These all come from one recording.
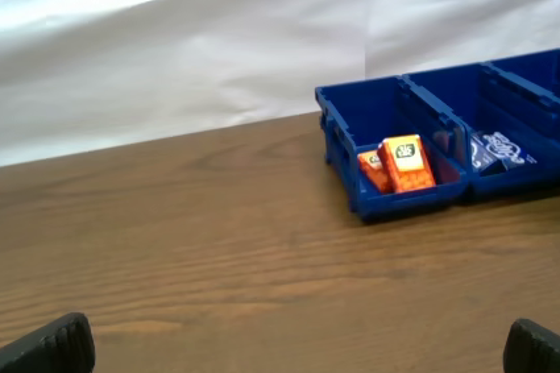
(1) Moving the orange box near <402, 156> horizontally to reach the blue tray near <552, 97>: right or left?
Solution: Right.
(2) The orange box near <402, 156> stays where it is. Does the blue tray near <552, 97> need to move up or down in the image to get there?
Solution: Down.
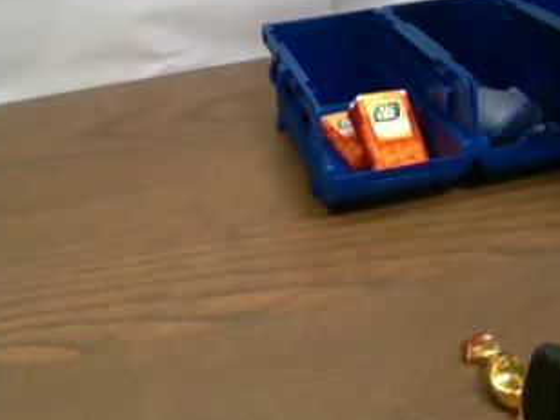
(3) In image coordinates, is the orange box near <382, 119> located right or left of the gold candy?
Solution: Left.
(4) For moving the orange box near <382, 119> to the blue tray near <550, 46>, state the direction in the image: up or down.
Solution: Up.
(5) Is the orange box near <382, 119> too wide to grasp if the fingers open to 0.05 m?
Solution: No.
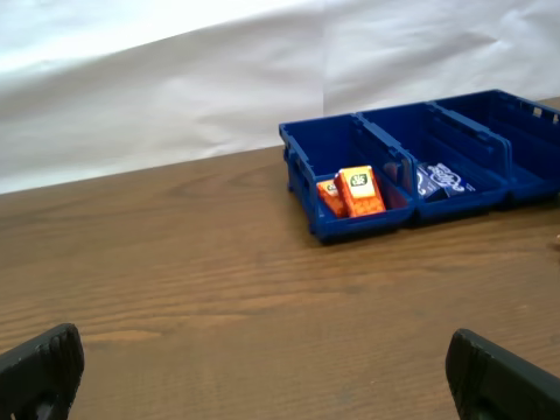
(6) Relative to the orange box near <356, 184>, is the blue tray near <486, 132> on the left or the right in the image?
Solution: Right.
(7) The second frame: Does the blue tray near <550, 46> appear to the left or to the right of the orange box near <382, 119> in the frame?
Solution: Right.
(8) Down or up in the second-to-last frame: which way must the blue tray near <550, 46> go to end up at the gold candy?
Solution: Down.
